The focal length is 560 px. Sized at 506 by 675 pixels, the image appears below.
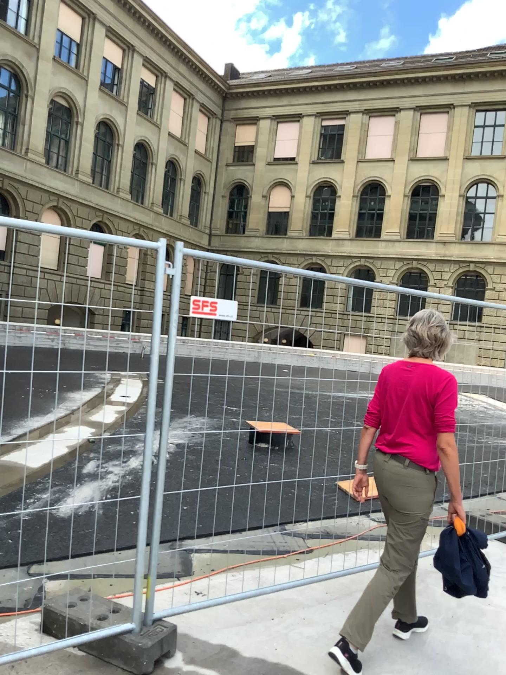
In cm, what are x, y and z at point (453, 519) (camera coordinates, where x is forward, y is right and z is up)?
(269, 96, -89)

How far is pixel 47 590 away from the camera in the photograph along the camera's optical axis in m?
2.90

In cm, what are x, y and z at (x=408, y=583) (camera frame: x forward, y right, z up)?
(284, 79, -126)

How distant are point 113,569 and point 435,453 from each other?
83.0 inches

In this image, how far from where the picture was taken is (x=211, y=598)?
316 centimetres

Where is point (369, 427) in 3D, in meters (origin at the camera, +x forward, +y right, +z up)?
(3.04, 0.62, -0.50)

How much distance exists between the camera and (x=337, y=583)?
3.52 m

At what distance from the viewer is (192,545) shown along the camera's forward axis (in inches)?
155

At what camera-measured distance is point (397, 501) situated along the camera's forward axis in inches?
108

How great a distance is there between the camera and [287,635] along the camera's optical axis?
2.93 m

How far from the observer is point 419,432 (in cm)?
276

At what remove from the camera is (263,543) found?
4164 millimetres

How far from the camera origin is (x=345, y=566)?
12.4 feet

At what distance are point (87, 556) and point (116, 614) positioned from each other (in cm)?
87
